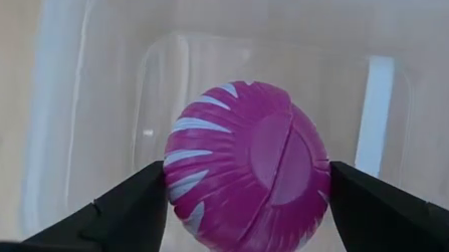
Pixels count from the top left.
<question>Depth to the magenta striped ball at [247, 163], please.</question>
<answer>~8.6 cm.</answer>
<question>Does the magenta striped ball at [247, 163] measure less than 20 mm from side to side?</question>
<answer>No.</answer>
